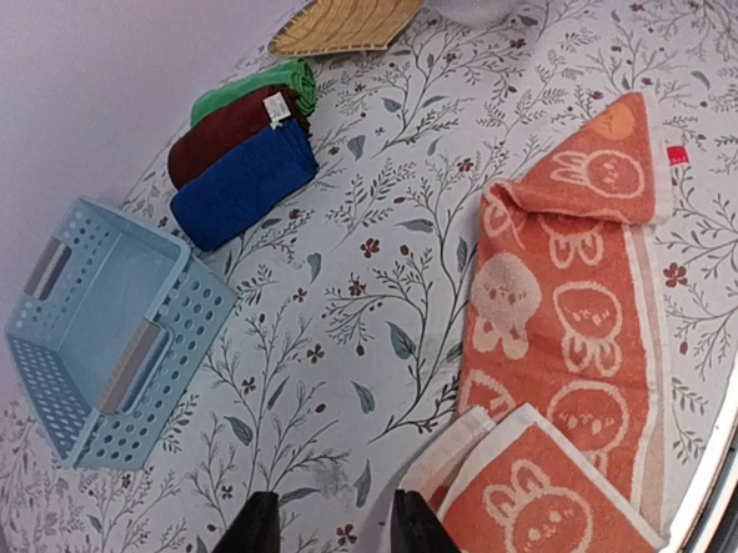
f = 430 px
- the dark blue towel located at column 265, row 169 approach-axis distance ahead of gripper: 315 mm.
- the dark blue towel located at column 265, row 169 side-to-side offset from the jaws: Left by 63 mm.
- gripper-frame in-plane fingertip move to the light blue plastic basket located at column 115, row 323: Left by 251 mm / down by 134 mm.
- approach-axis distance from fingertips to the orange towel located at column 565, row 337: 128 mm.
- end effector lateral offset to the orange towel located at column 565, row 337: Right by 133 mm.
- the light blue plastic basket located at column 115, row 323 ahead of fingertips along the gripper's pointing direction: 321 mm.
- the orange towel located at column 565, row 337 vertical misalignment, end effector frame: Down by 32 mm.
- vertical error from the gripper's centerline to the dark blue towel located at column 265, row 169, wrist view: Up by 31 mm.
